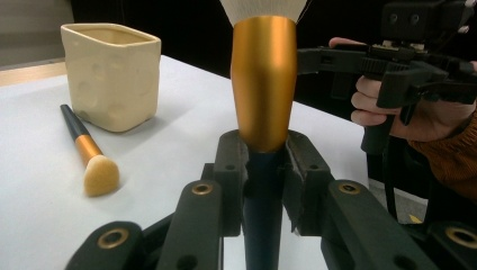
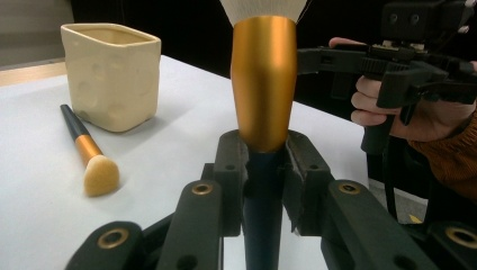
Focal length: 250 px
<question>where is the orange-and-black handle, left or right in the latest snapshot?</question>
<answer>left</answer>
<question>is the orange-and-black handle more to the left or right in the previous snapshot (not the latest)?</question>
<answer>left</answer>
